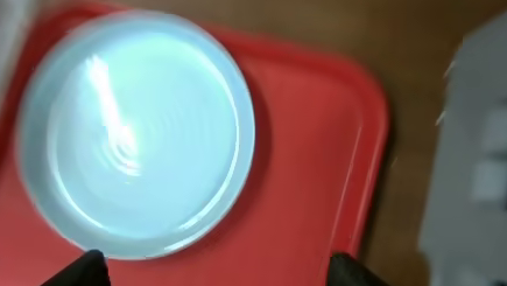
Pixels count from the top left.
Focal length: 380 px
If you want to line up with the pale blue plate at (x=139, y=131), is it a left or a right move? left
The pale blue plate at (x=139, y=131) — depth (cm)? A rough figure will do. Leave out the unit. 31
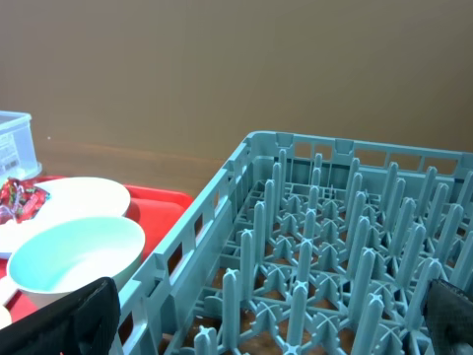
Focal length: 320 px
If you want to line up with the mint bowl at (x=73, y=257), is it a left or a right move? left
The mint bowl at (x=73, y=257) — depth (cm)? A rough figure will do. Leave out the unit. 35
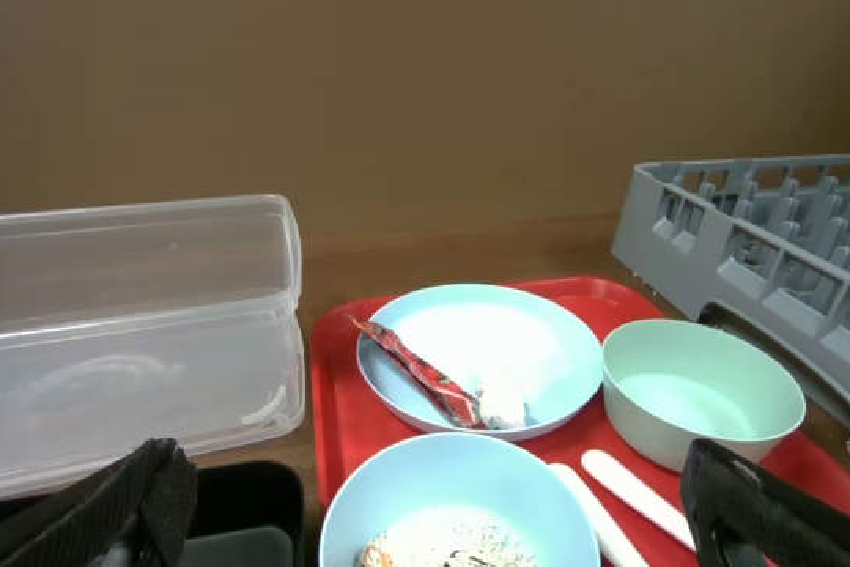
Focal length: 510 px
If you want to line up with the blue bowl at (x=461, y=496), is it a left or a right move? right
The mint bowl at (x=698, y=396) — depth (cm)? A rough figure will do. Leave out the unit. 37
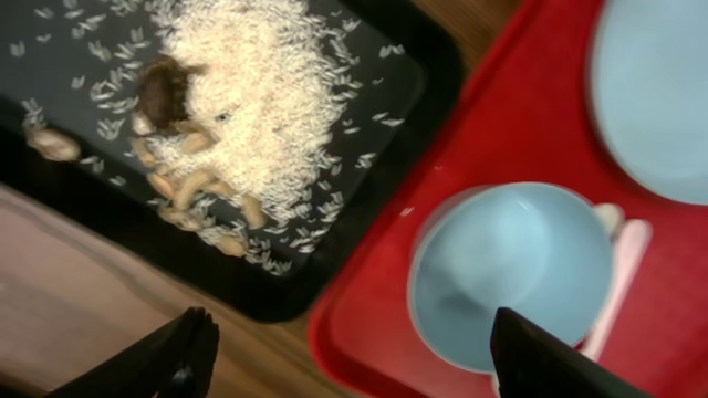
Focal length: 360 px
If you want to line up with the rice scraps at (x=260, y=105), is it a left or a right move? left
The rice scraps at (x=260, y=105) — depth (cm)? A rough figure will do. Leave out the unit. 21
